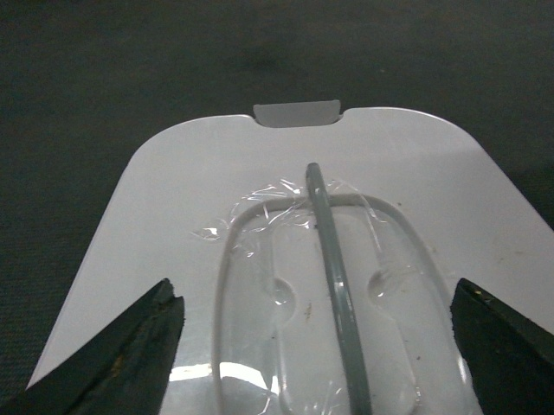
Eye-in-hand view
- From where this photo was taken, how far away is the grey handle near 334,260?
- 144mm
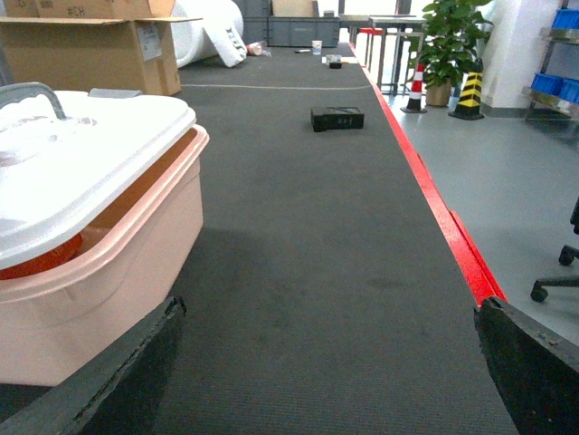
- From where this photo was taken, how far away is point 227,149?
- 845mm
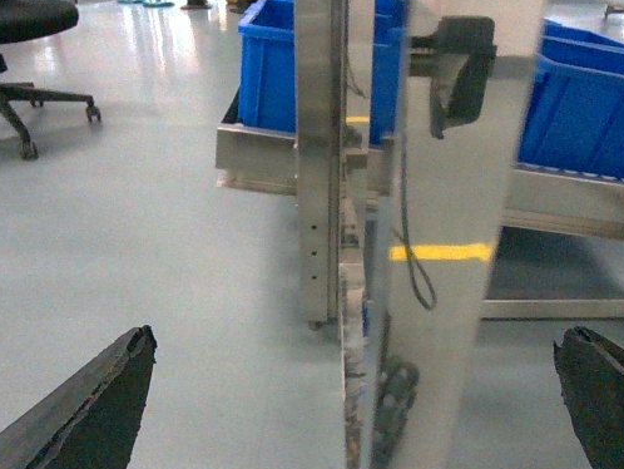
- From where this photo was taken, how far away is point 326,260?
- 836mm
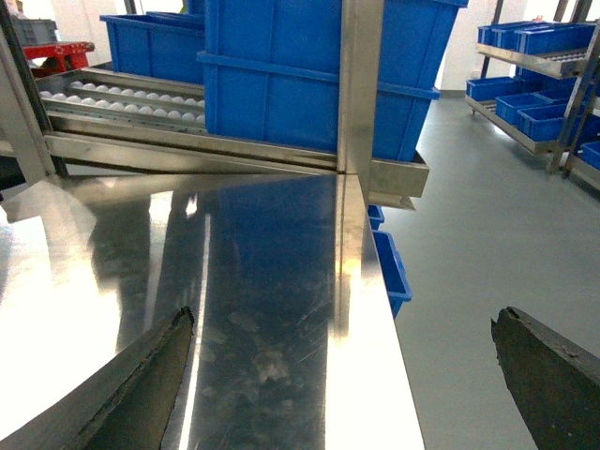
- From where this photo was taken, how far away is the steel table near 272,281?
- 449mm
